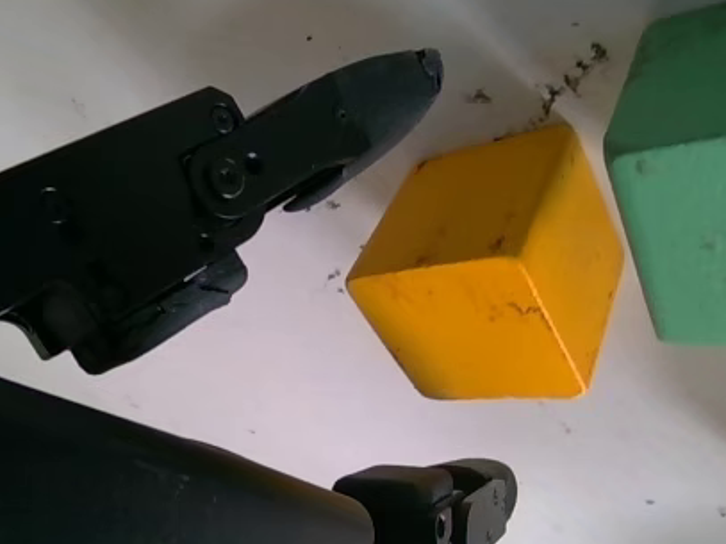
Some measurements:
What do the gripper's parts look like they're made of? Black metal or plastic
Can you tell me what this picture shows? A black robotic gripper is next to a scuffed yellow-orange block and a green block on a dirty white surface.
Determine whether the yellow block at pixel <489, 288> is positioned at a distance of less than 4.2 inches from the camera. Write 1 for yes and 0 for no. 0
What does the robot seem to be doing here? Reaching for a block
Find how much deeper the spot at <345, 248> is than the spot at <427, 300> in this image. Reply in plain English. Subtracting the depth of the spot at <427, 300> from that of the spot at <345, 248> gives 3 inches.
